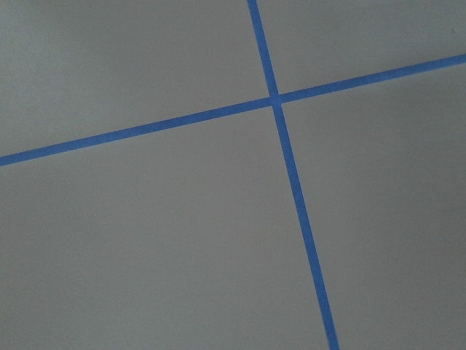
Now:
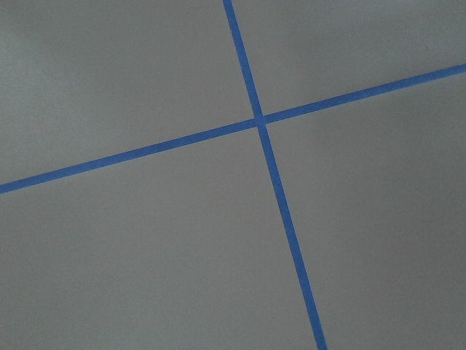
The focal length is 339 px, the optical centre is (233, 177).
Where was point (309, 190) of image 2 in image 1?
[324, 174]
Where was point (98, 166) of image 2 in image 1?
[104, 141]
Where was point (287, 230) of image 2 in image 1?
[299, 214]
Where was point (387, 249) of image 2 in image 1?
[403, 237]
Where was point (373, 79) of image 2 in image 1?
[395, 60]
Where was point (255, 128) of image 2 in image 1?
[270, 107]
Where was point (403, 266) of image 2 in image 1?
[419, 256]
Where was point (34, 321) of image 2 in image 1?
[32, 301]
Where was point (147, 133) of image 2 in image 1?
[156, 108]
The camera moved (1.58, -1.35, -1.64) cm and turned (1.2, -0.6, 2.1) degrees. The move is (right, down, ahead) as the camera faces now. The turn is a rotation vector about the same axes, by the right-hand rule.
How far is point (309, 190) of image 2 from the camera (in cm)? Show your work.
Same point in image 1: (324, 174)
Lens distortion: small
Corrected for the turn = (324, 174) rotated by (-1.2, 0.6, -2.1) degrees = (328, 178)
Parallax in x = 328 − 309 = 19 px
Pixels from centre = 328 − 233 = 95 px
Depth = (focal length × move right − pixels from centre × move ahead) ÷ parallax = (339 × 1.58 − 95 × (-1.64)) ÷ 19 = (535.62 − (-155.8)) ÷ 19 = 691.42 ÷ 19 = 36.4 cm
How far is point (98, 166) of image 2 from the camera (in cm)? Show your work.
Same point in image 1: (104, 141)
Lens distortion: small
Corrected for the turn = (104, 141) rotated by (-1.2, 0.6, -2.1) degrees = (107, 153)
Parallax in y = 153 − 166 = -13 px
Pixels from centre = 153 − 177 = -24 px
Depth = (focal length × move down − pixels from centre × move ahead) ÷ parallax = (339 × (-1.35) − (-24) × (-1.64)) ÷ (-13) = (-457.65 − 39.36) ÷ (-13) = -497.01 ÷ (-13) = 38.2 cm
